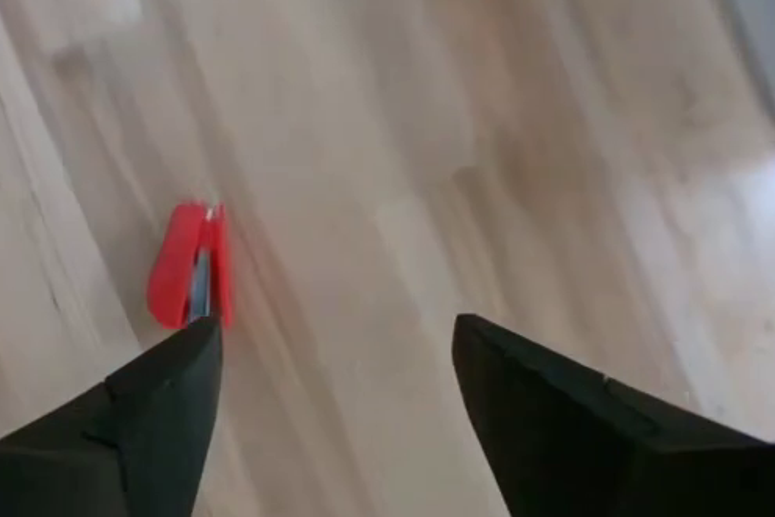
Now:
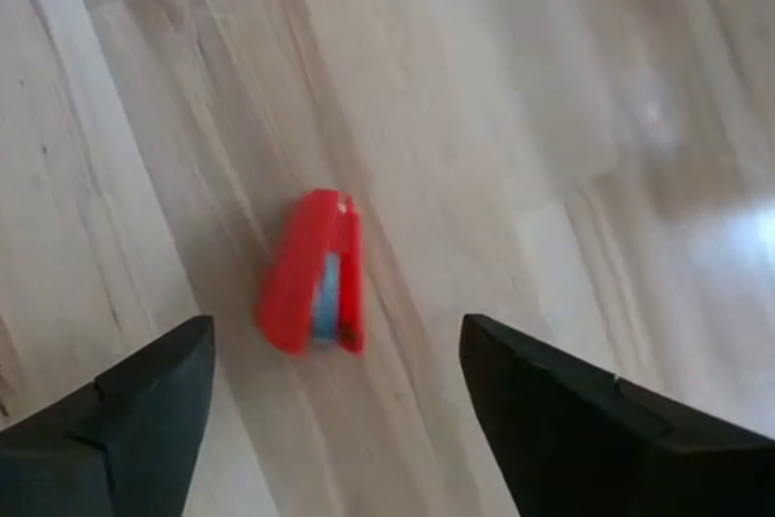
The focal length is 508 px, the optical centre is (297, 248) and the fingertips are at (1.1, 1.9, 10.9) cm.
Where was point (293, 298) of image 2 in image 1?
[172, 286]
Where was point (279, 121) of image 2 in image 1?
[171, 143]
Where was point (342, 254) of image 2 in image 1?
[210, 250]
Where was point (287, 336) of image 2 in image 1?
[168, 314]
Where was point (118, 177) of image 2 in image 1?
[53, 201]
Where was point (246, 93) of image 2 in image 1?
[145, 123]
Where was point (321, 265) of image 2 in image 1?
[193, 259]
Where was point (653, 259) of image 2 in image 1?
[512, 240]
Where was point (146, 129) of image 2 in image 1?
[72, 160]
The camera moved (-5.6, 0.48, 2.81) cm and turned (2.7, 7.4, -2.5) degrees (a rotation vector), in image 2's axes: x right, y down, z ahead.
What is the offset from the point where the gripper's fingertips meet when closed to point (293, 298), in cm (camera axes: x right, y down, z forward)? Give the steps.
Match in image 1: (172, 286)
Lens distortion: small
With the camera's turn undone = (172, 286) rotated by (-2.7, -7.4, 2.5) degrees = (97, 305)
Disparity in x = 97 - 293 = -196 px
Pixels from centre = 97 - 297 = -200 px
Depth = (focal length * move right - pixels from centre * move ahead) / disparity = (508 * (-5.6) - (-200) * 2.81) / (-196) = (-2844.8 - (-562)) / (-196) = -2282.8 / (-196) = 11.6 cm
Right of the camera = (x - centre x) * depth / focal length = (293 - 297) * 11.6 / 508 = -0.1 cm
Down from the camera = (y - centre y) * depth / focal length = (298 - 248) * 11.6 / 508 = 1.1 cm
From the fingertips = (right, down, depth) - fingertips = (-0.1, 1.1, 11.6) - (1.1, 1.9, 10.9) = (-1.2, -0.8, 0.7) cm
Is that point where the fingertips would close? maybe
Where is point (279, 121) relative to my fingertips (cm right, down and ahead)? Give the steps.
Match in image 1: (171, 143)
Lens distortion: small
With the camera's turn undone = (171, 143) rotated by (-2.7, -7.4, 2.5) degrees = (105, 157)
Disparity in x = 105 - 279 = -174 px
Pixels from centre = 105 - 297 = -192 px
Depth = (focal length * move right - pixels from centre * move ahead) / disparity = (508 * (-5.6) - (-192) * 2.81) / (-174) = (-2844.8 - (-539.52)) / (-174) = -2305.28 / (-174) = 13.2 cm
Right of the camera = (x - centre x) * depth / focal length = (279 - 297) * 13.2 / 508 = -0.5 cm
Down from the camera = (y - centre y) * depth / focal length = (121 - 248) * 13.2 / 508 = -3.3 cm
From the fingertips = (right, down, depth) - fingertips = (-0.5, -3.3, 13.2) - (1.1, 1.9, 10.9) = (-1.6, -5.2, 2.3) cm
Is that point where the fingertips would close? no
